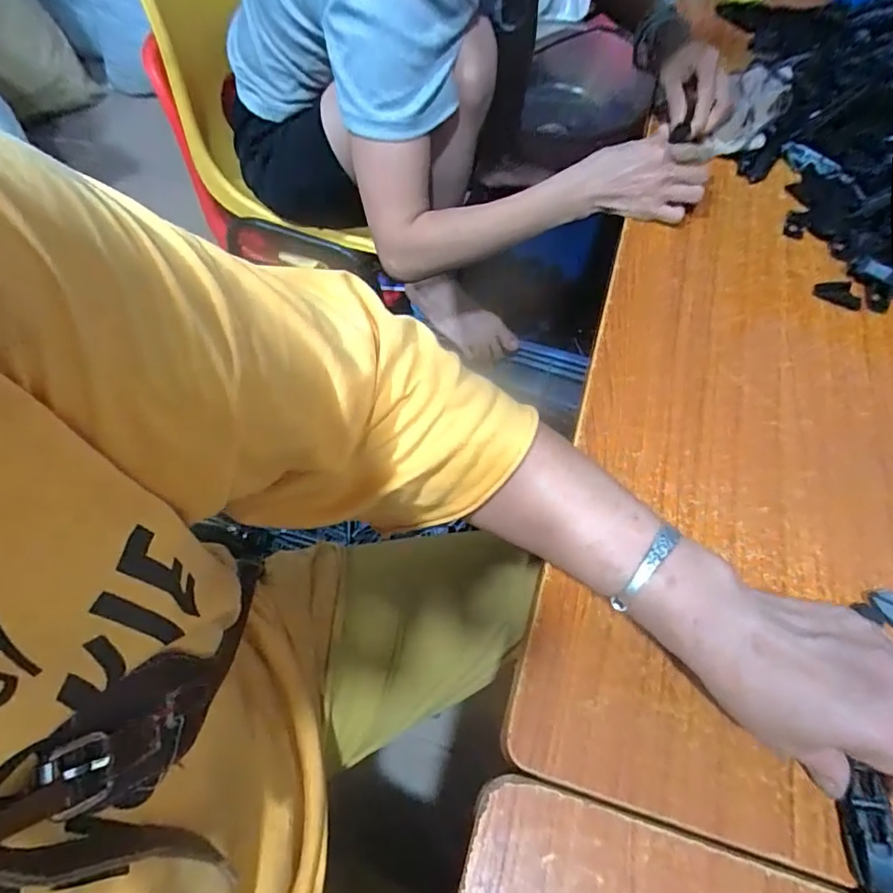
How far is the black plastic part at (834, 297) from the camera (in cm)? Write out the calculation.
Edges: (813, 287), (861, 302)
Physical size ≈ 4.7 cm
Size in pixels = sqrt((861 - 813)^2 + (302 - 287)^2) = 50 px
Focal length ≈ 550 px
Distance from the camera = focal length * physical size / size in pixels = 550 * 4.7 / 50 = 51.7 cm
